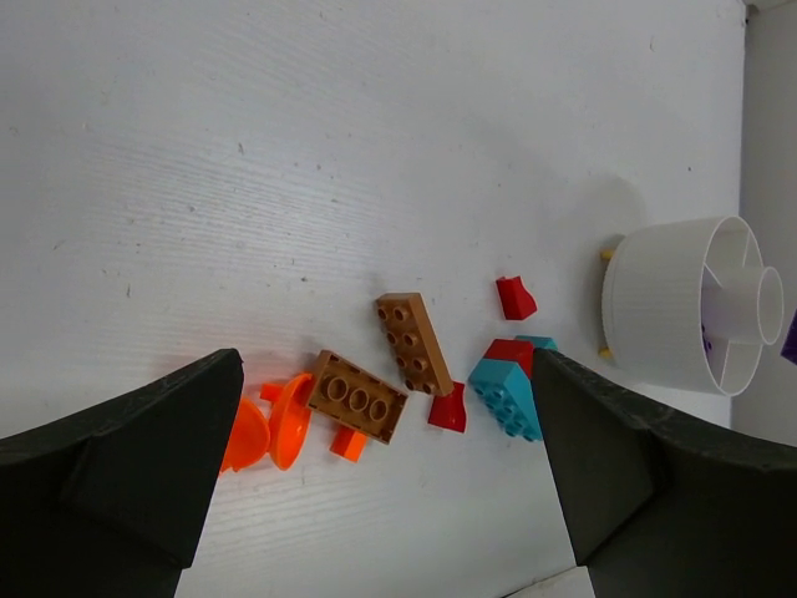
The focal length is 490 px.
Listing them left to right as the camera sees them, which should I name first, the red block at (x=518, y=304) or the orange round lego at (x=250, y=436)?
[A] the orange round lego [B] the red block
A
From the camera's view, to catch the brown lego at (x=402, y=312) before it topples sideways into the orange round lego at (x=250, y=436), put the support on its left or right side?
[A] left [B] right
A
